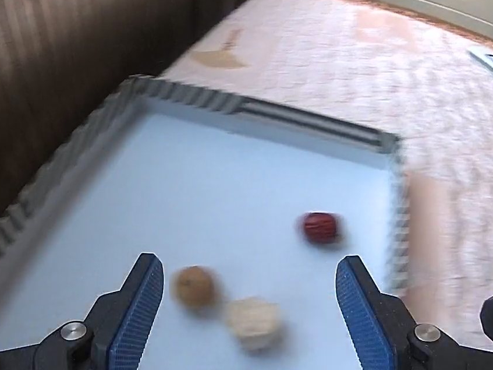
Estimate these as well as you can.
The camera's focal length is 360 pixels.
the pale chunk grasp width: 3 cm
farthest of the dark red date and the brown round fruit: the dark red date
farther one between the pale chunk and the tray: the tray
